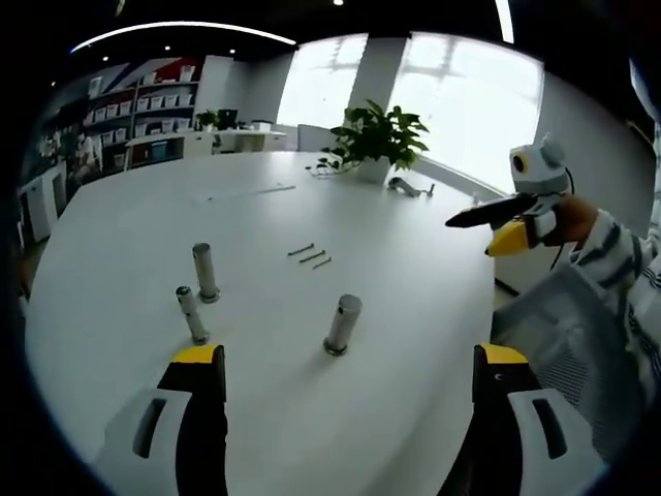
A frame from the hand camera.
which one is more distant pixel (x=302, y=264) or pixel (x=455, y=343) Pixel (x=302, y=264)
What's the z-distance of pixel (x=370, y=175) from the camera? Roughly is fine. 88 centimeters
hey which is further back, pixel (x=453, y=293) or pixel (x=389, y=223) Pixel (x=389, y=223)
